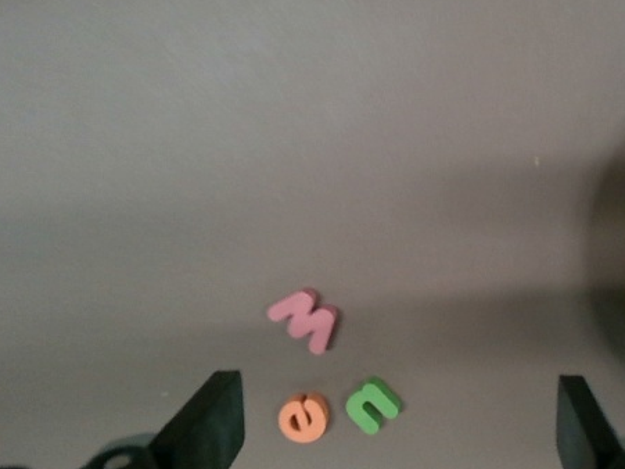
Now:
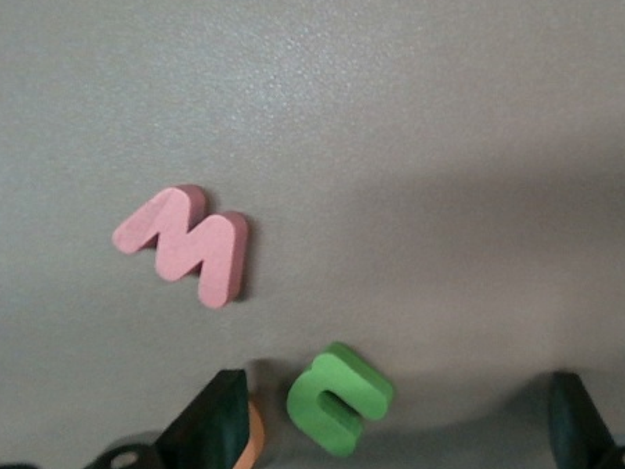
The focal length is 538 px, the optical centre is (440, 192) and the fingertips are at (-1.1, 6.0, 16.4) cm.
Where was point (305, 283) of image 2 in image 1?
[364, 346]
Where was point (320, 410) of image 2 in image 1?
[363, 410]
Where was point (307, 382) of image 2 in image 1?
[358, 396]
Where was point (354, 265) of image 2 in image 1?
[391, 340]
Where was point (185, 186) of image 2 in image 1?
[308, 290]
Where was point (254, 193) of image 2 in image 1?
[344, 298]
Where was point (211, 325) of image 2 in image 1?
[311, 361]
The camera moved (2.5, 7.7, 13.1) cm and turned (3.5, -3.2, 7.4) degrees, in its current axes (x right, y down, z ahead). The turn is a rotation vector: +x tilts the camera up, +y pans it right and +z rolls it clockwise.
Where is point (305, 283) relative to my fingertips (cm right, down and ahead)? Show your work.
Match in image 1: (364, 346)
Lens distortion: small
Corrected for the turn = (364, 346) rotated by (-3.5, 3.2, -7.4) degrees = (416, 388)
Disparity in x = 416 − 305 = 111 px
Pixels from centre = 416 − 440 = -24 px
Depth = (focal length × move right − pixels from centre × move ahead) / disparity = (538 × 2.5 − (-24) × 13.1) / 111 = (1345 − (-314.4)) / 111 = 1659.4 / 111 = 14.9 cm
Right of the camera = (x − centre x) × depth / focal length = (305 − 440) × 14.9 / 538 = -3.7 cm
Down from the camera = (y − centre y) × depth / focal length = (283 − 192) × 14.9 / 538 = 2.5 cm
Offset = (right, down, depth) − fingertips = (-3.7, 2.5, 14.9) − (-1.1, 6.0, 16.4) = (-2.6, -3.5, -1.5) cm
Would closing now pinch that exact spot? no
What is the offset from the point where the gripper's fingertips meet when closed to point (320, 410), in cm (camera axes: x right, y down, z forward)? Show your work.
Match in image 1: (363, 410)
Lens distortion: small
Corrected for the turn = (363, 410) rotated by (-3.5, 3.2, -7.4) degrees = (423, 454)
Disparity in x = 423 − 320 = 103 px
Pixels from centre = 423 − 440 = -17 px
Depth = (focal length × move right − pixels from centre × move ahead) / disparity = (538 × 2.5 − (-17) × 13.1) / 103 = (1345 − (-222.7)) / 103 = 1567.7 / 103 = 15.2 cm
Right of the camera = (x − centre x) × depth / focal length = (320 − 440) × 15.2 / 538 = -3.4 cm
Down from the camera = (y − centre y) × depth / focal length = (410 − 192) × 15.2 / 538 = 6.2 cm
Offset = (right, down, depth) − fingertips = (-3.4, 6.2, 15.2) − (-1.1, 6.0, 16.4) = (-2.3, 0.2, -1.2) cm
Would closing now pinch that exact spot? maybe
